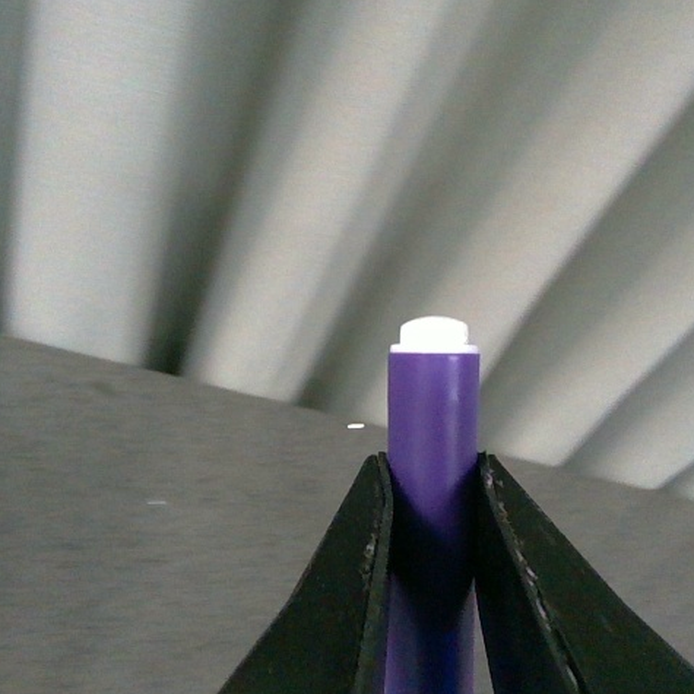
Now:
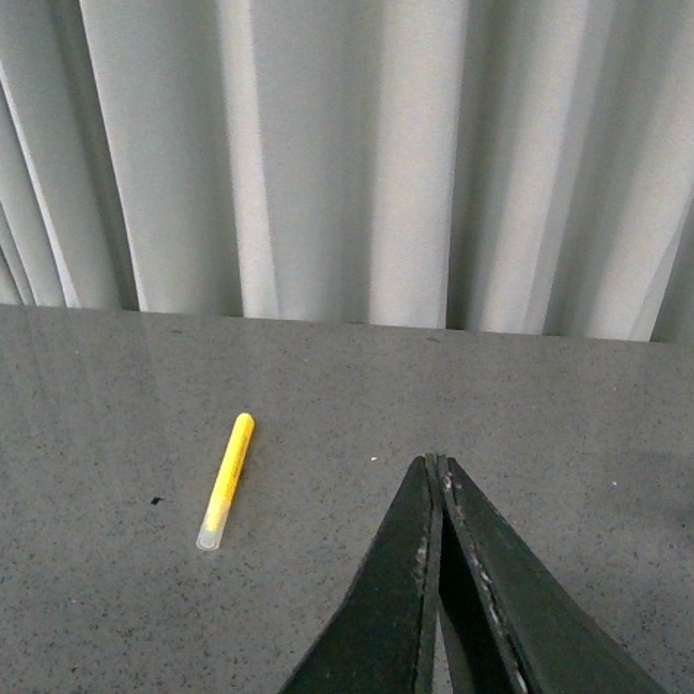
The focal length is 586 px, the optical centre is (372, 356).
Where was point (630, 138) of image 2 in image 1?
[495, 150]
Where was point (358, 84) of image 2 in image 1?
out of view
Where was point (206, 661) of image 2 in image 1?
out of view
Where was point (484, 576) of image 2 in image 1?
on the gripper
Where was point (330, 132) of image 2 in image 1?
out of view
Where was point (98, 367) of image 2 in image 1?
out of view
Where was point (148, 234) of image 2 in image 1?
out of view
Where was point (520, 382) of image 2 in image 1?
[225, 510]
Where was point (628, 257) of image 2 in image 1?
hidden
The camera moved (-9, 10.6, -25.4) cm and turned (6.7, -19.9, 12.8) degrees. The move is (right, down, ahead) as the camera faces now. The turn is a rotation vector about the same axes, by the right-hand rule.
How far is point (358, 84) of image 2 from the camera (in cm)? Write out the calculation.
Match in image 1: out of view, so can't triangulate
Estimated depth ≈ 55.6 cm
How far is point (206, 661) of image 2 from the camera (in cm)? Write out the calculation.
Match in image 1: out of view, so can't triangulate
Estimated depth ≈ 32.4 cm
